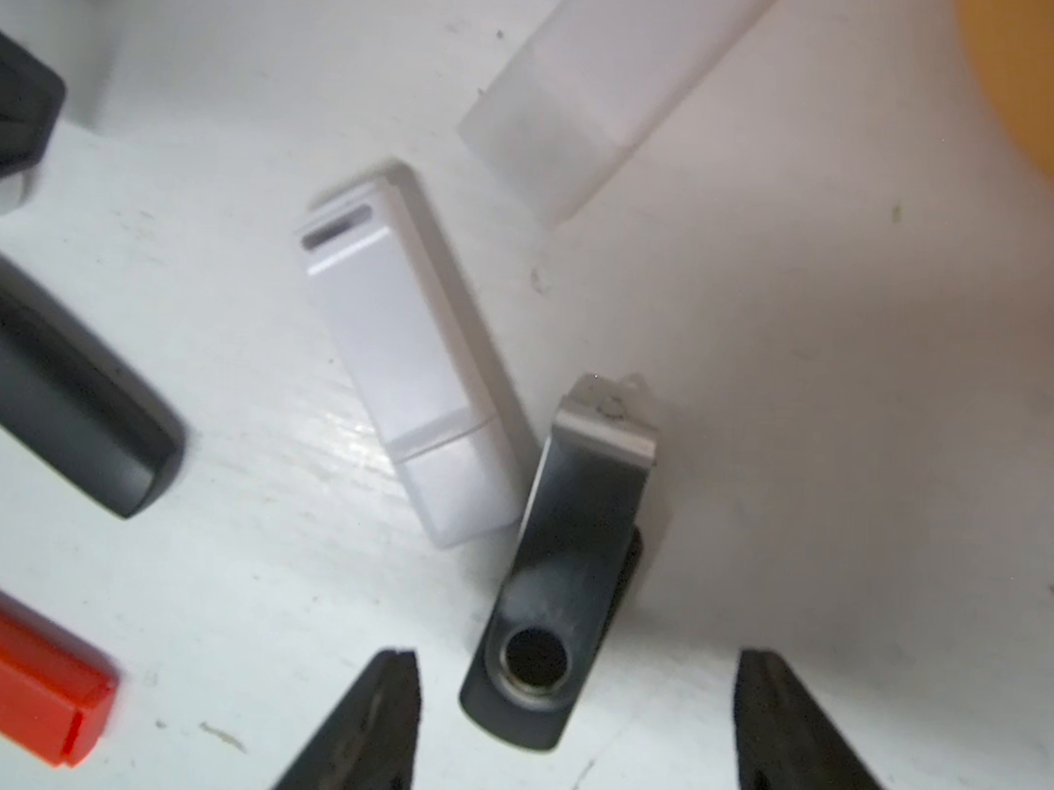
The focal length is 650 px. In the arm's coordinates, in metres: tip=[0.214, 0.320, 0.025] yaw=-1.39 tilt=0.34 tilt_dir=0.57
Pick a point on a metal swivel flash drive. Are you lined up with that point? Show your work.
Metal swivel flash drive: pixel (565, 554)
Going straight down, the gripper lands at: (569, 647)
Error right in the picture ~ -0.001 m
Error up in the picture ~ 0.015 m
Picture right, in the arm's axes = (cos(yaw), sin(yaw)) = (cos(-1.39), sin(-1.39)) = (0.180, -0.984)
Picture up, in the arm's axes = (-sin(yaw), cos(yaw)) = (0.984, 0.180)
Move = error right * picture right + error up * picture up = -0.001 * (0.180, -0.984) + 0.015 * (0.984, 0.180) = (0.015, 0.004) m
Goal = tip + move = (0.214, 0.320) + (0.015, 0.004) = (0.229, 0.324) m
Length of the move = sqrt(0.015**2 + 0.004**2) = 0.016 m
Lined up (within 0.02 m)? 0.016 < 0.02, so yes
